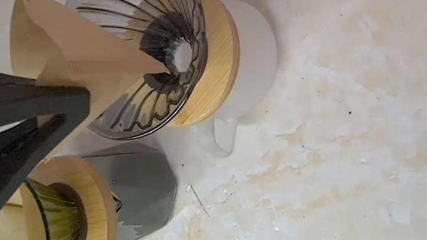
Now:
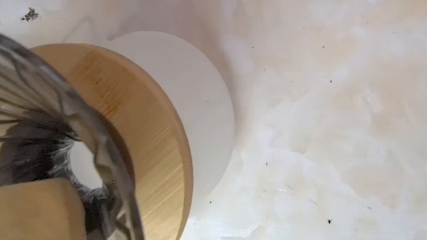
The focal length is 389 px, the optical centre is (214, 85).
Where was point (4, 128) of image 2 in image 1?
[147, 24]
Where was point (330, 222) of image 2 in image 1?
[350, 113]
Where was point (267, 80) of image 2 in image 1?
[298, 22]
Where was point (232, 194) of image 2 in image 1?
[281, 103]
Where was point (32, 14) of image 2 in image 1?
hidden
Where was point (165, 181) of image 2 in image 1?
[223, 43]
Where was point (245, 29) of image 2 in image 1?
out of view
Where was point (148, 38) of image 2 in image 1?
hidden
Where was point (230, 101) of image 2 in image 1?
[275, 40]
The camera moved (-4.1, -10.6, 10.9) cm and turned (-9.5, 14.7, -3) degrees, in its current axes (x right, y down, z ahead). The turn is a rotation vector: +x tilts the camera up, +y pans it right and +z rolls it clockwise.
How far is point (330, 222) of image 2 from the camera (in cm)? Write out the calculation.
Match in image 1: (350, 113)
Lens distortion: small, but non-square pixels can throw off triangulation
Depth by eye ≈ 23.0 cm
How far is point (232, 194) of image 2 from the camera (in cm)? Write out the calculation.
Match in image 1: (281, 103)
Lens distortion: small, but non-square pixels can throw off triangulation
Depth by eye ≈ 24.1 cm
